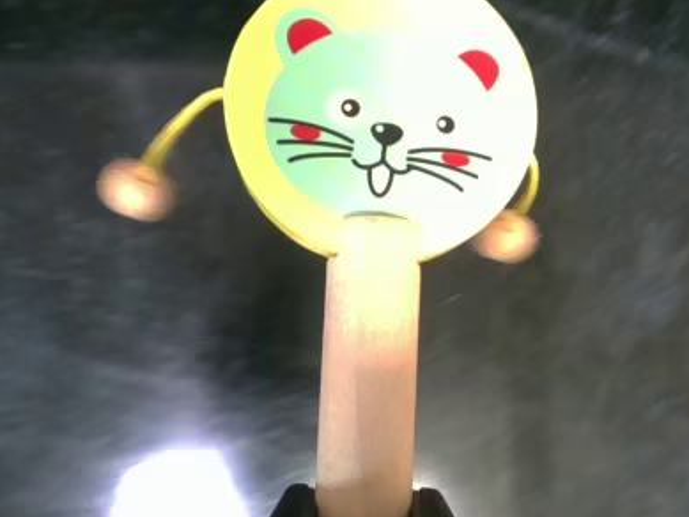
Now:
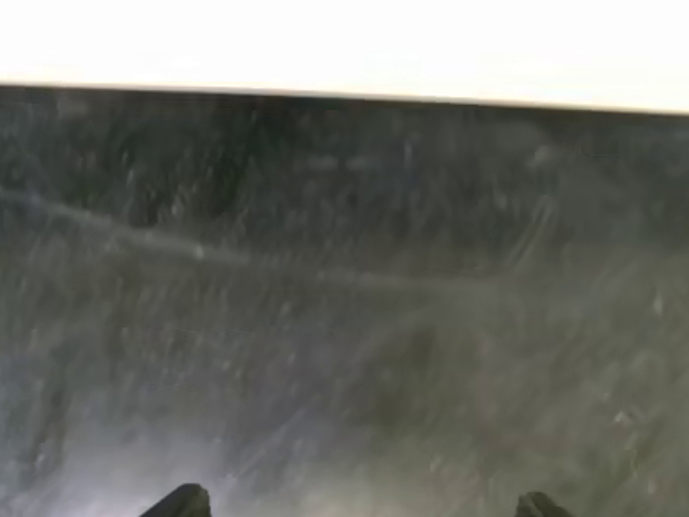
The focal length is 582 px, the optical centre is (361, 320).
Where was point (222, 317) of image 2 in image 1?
[670, 116]
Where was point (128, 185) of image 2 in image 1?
out of view
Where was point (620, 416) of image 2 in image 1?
out of view
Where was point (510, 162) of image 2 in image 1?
out of view
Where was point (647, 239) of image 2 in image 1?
out of view
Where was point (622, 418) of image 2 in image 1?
out of view
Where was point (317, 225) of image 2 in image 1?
out of view
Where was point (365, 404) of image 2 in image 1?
out of view
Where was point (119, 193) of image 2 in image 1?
out of view
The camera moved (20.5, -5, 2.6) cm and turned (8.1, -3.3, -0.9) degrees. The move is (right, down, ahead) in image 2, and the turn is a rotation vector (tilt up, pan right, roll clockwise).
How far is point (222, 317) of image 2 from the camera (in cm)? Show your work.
Match in image 1: (670, 116)
Lens distortion: small
With the camera's turn undone = (670, 116) rotated by (-8.1, 3.3, 0.9) degrees = (704, 205)
Disparity in x = 704 - 222 = 482 px
Pixels from centre = 704 - 361 = 343 px
Depth = (focal length · move right - pixels from centre · move ahead) / disparity = (582 · 20.5 - 343 · 2.6) / 482 = (11931 - 891.8) / 482 = 11039.2 / 482 = 22.9 cm
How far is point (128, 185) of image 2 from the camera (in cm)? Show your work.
Match in image 1: out of view, so can't triangulate
Depth ≈ 23.4 cm
